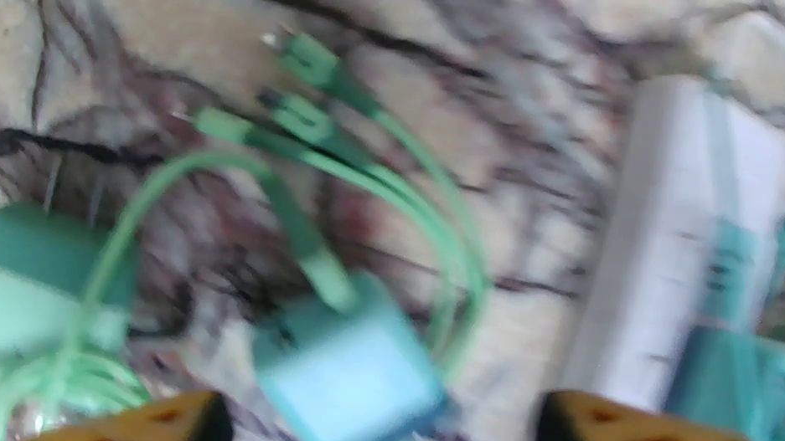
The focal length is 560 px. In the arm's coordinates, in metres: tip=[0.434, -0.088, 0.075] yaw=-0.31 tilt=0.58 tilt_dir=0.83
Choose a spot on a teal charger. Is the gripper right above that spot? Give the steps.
Teal charger: at (36, 275)
Going straight down, the gripper lands at: (318, 347)
Offset right in the picture ≈ -0.068 m
Offset up in the picture ≈ 0.017 m
Picture right, in the arm's axes = (cos(yaw), sin(yaw)) = (cos(-0.31), sin(-0.31)) = (0.952, -0.305)
Picture up, in the arm's axes = (-sin(yaw), cos(yaw)) = (0.305, 0.952)
Move = offset right · picture right + offset up · picture up = -0.068 · (0.952, -0.305) + 0.017 · (0.305, 0.952) = (-0.060, 0.037) m
Goal = tip + move = (0.434, -0.088) + (-0.060, 0.037) = (0.374, -0.051) m
Distance to move = √((-0.060)² + 0.037²) = 0.070 m
Lined up (within 0.02 m)? 0.070 ≥ 0.02, so no
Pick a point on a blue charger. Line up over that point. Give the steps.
Blue charger: at (347, 371)
Going straight down, the gripper lands at: (318, 347)
Offset right in the picture ≈ 0.006 m
Offset up in the picture ≈ -0.006 m
Picture right, in the arm's axes = (cos(yaw), sin(yaw)) = (cos(-0.31), sin(-0.31)) = (0.952, -0.305)
Picture up, in the arm's axes = (-sin(yaw), cos(yaw)) = (0.305, 0.952)
Move = offset right · picture right + offset up · picture up = 0.006 · (0.952, -0.305) + (-0.006) · (0.305, 0.952) = (0.004, -0.008) m
Goal = tip + move = (0.434, -0.088) + (0.004, -0.008) = (0.438, -0.096) m
Distance to move = √(0.004² + (-0.008)²) = 0.009 m
Lined up to begin with (within 0.02 m)? 0.009 < 0.02, so yes
